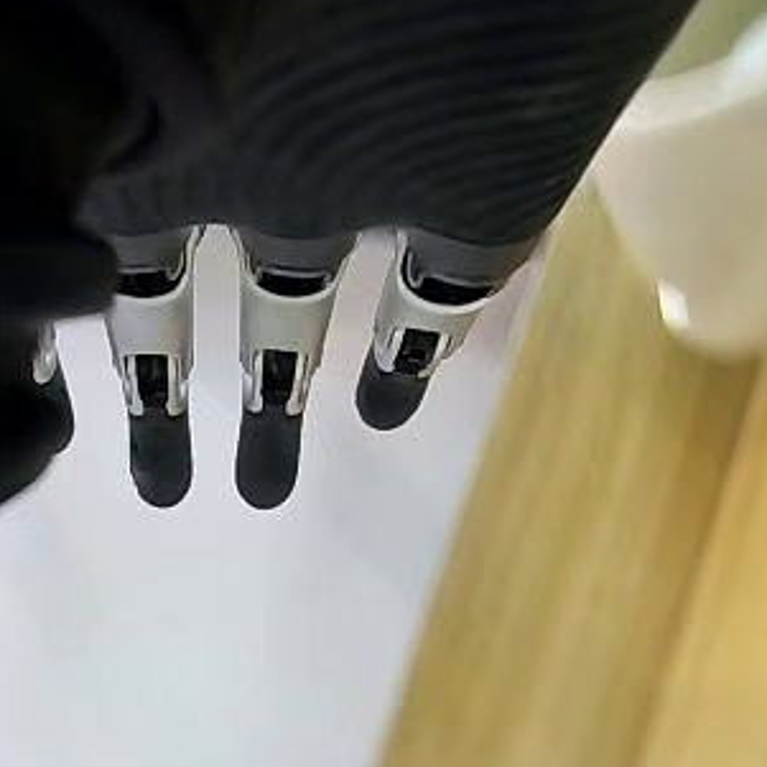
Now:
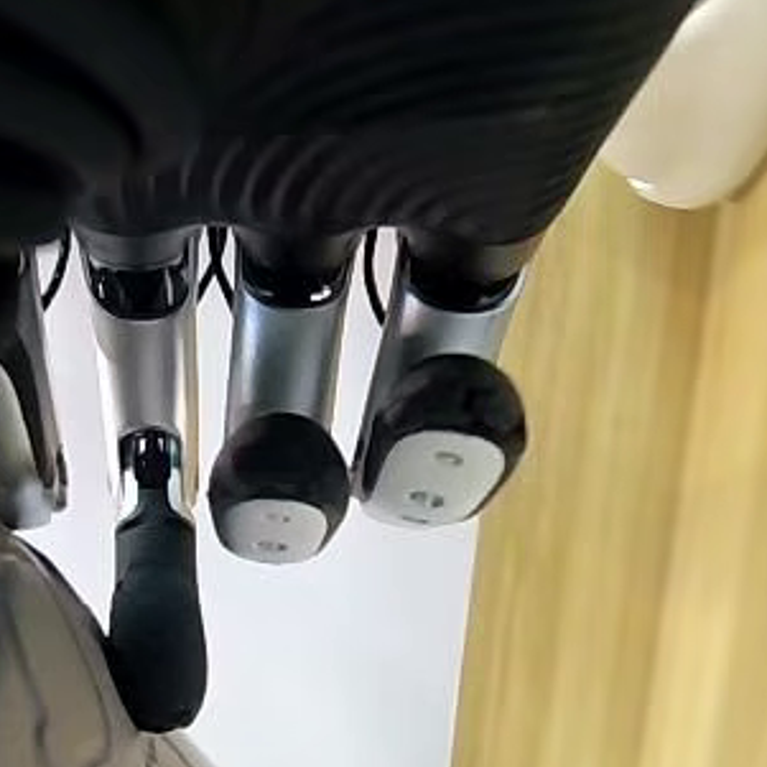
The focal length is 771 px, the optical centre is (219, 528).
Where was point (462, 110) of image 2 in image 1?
on the gripper
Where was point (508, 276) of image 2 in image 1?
on the gripper
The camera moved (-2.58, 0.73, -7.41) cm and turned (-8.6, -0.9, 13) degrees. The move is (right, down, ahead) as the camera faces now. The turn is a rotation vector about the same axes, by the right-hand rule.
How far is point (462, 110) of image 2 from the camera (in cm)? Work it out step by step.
In image 1: it moves with the camera, so can't triangulate
Depth by eye: about 6.0 cm
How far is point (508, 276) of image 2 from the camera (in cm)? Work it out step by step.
In image 1: it moves with the camera, so can't triangulate
Depth by eye: about 9.3 cm
